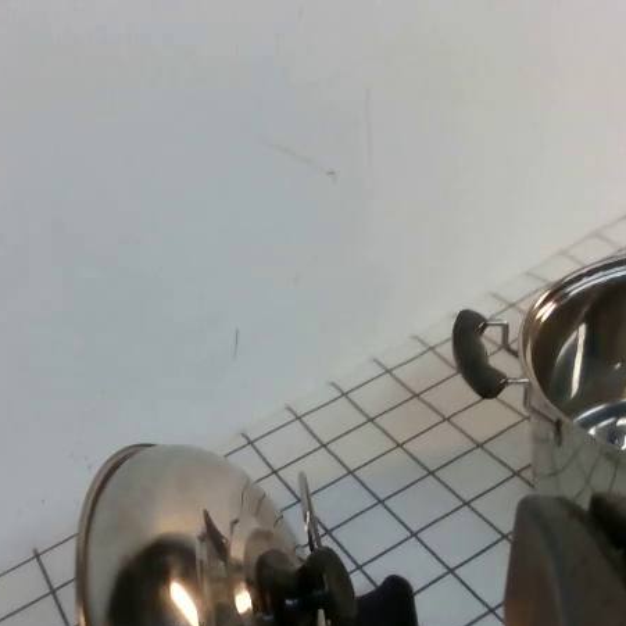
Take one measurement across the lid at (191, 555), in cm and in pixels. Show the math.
Physical span ~ 13.3 cm
Endpoints: (77, 555), (335, 555)
Span in the image = 335 - 77 = 258 px
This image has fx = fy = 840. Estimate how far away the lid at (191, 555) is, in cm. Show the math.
Depth = focal length * physical span / span in the image = 840 * 13.3 / 258 = 43.3 cm
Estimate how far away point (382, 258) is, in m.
0.741
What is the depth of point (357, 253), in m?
0.723
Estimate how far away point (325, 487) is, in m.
0.680
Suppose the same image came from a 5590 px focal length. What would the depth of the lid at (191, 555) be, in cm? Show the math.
Depth = focal length * physical span / span in the image = 5590 * 13.3 / 258 = 288.2 cm
